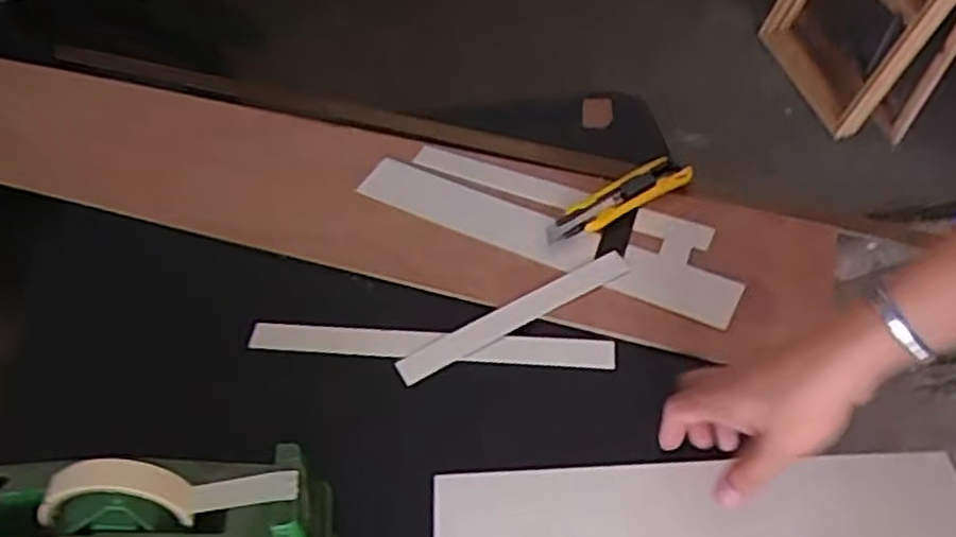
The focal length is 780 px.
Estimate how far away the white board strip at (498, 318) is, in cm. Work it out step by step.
Opposite edges: (399, 374), (623, 260)
True span parallel to the image plane ≈ 20.9 cm
Apparent span = sqrt((623 - 399)^2 + (374 - 260)^2) = 251 px
Depth = focal length * true span / apparent span = 780 * 20.9 / 251 = 64.9 cm
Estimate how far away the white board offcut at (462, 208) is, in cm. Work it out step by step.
Opposite edges: (369, 174), (592, 258)
True span parallel to the image plane ≈ 22.1 cm
Apparent span = sqrt((592 - 369)^2 + (258 - 174)^2) = 238 px
Depth = focal length * true span / apparent span = 780 * 22.1 / 238 = 72.4 cm
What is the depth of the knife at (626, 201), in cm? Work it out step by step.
Opposite edges: (547, 240), (687, 165)
True span parallel to the image plane ≈ 14.6 cm
Apparent span = sqrt((687 - 547)^2 + (240 - 165)^2) = 159 px
Depth = focal length * true span / apparent span = 780 * 14.6 / 159 = 71.6 cm
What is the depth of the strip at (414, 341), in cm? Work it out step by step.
Opposite edges: (252, 336), (615, 355)
True span parallel to the image plane ≈ 29.6 cm
Apparent span = sqrt((615 - 252)^2 + (355 - 336)^2) = 363 px
Depth = focal length * true span / apparent span = 780 * 29.6 / 363 = 63.6 cm
